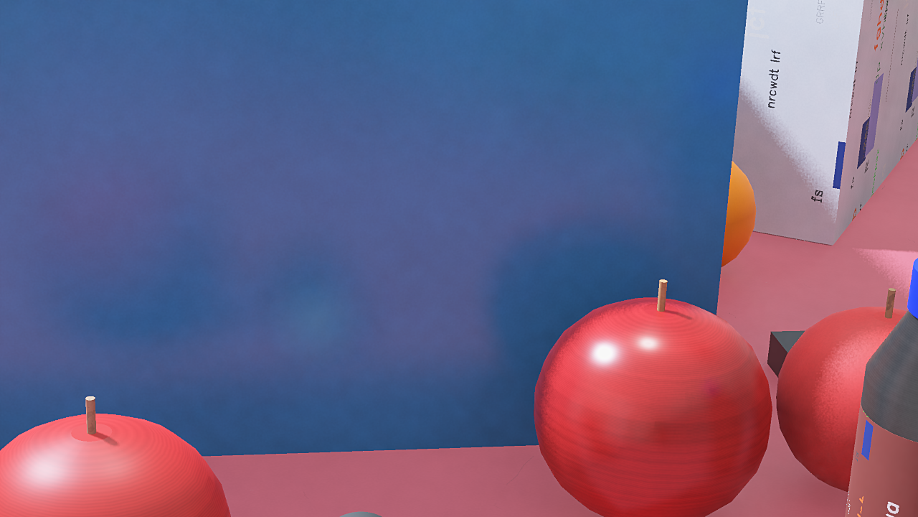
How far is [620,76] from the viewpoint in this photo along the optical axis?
0.57 m

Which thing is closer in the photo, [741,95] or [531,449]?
[531,449]

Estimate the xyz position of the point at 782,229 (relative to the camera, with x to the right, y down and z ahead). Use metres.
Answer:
(0.161, -0.014, 0.836)

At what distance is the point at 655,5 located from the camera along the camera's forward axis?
1.839ft

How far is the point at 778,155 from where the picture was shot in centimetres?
82.5

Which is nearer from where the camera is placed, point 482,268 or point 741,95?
point 482,268

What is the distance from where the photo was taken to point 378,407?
59.8cm

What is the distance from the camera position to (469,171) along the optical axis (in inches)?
22.49

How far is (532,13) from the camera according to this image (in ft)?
1.82

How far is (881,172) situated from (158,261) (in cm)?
48.7

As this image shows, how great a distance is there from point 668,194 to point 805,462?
0.10 metres

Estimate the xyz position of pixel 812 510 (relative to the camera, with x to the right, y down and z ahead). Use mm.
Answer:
(121, 86, 575)

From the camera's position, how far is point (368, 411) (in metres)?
0.60

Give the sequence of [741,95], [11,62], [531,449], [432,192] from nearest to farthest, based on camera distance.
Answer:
[11,62], [432,192], [531,449], [741,95]

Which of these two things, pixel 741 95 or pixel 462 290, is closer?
pixel 462 290

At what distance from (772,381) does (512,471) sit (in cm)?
13.7

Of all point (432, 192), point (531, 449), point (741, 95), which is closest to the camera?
point (432, 192)

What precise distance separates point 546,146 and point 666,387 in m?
0.10

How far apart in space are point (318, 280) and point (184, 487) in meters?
0.14

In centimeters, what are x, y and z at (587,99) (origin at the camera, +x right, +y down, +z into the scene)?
(4.3, -5.4, 56.8)

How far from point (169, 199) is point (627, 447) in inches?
6.77

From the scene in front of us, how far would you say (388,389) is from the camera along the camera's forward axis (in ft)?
1.95

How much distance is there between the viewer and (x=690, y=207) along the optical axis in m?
0.59
